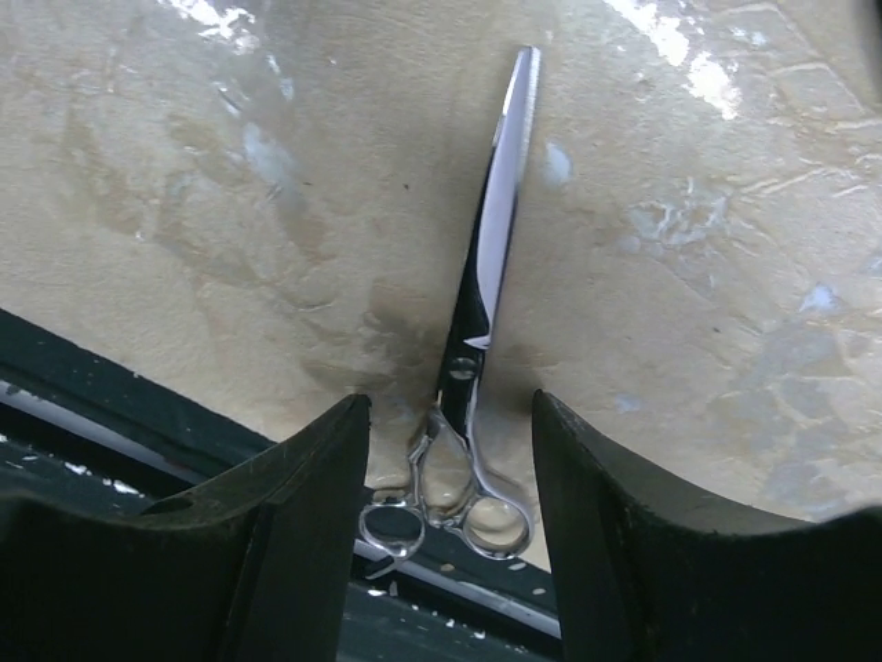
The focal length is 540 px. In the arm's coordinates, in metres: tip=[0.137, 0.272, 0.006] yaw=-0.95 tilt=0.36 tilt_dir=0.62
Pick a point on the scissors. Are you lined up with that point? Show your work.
Scissors: at (451, 413)
Where the gripper would land: (446, 404)
Error right in the picture ≈ 0.001 m
Error up in the picture ≈ -0.003 m
Picture right, in the arm's axes = (cos(yaw), sin(yaw)) = (cos(-0.95), sin(-0.95)) = (0.582, -0.813)
Picture up, in the arm's axes = (-sin(yaw), cos(yaw)) = (0.813, 0.582)
Move = error right * picture right + error up * picture up = 0.001 * (0.582, -0.813) + (-0.003) * (0.813, 0.582) = (-0.002, -0.003) m
Target = tip + move = (0.137, 0.272) + (-0.002, -0.003) = (0.135, 0.269) m
Distance to move = sqrt((-0.002)^2 + (-0.003)^2) = 0.004 m
Lined up (within 0.02 m)? 0.004 < 0.02, so yes
